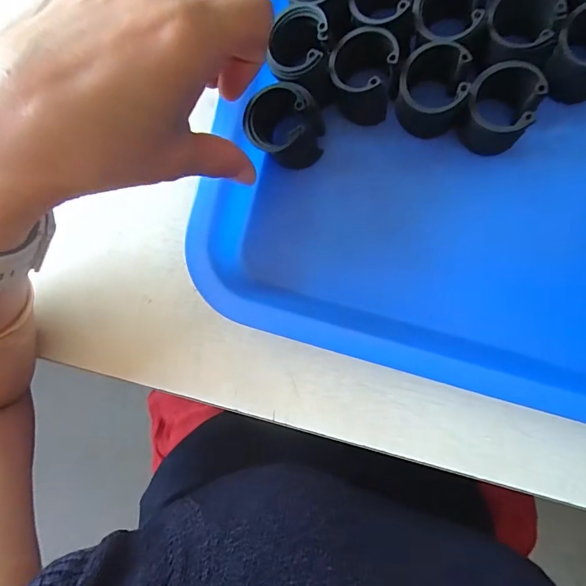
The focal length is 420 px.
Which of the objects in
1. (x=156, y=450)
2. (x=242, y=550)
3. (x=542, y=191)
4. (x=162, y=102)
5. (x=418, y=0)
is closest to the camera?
(x=162, y=102)

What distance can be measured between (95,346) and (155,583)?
151mm

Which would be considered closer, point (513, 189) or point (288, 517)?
point (288, 517)

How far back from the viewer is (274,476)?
0.777 ft

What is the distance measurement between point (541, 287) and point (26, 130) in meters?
0.255

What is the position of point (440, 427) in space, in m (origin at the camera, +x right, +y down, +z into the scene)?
(0.091, 0.083, 0.258)

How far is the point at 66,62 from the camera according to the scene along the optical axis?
0.136 metres

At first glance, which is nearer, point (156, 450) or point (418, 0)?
point (418, 0)

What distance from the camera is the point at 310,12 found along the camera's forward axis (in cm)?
21.8

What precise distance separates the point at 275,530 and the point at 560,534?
1.197 metres

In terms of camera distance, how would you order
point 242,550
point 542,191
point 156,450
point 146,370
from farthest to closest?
point 156,450 > point 146,370 > point 542,191 > point 242,550

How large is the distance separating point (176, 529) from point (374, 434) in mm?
123

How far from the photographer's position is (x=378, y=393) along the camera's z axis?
0.258 m

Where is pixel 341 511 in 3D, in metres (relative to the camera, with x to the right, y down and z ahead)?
(0.025, 0.112, 0.216)

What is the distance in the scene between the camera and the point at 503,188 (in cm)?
24.4

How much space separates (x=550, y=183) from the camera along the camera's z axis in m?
0.243

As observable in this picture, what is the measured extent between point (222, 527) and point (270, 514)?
24mm

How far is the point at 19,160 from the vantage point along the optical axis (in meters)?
0.141

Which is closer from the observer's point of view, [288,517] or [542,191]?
[288,517]

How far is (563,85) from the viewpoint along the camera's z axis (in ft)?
0.750

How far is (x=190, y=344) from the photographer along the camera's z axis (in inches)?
10.66

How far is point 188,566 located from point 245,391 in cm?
10.4

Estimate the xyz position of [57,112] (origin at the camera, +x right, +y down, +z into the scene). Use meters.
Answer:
(-0.078, -0.060, 0.139)
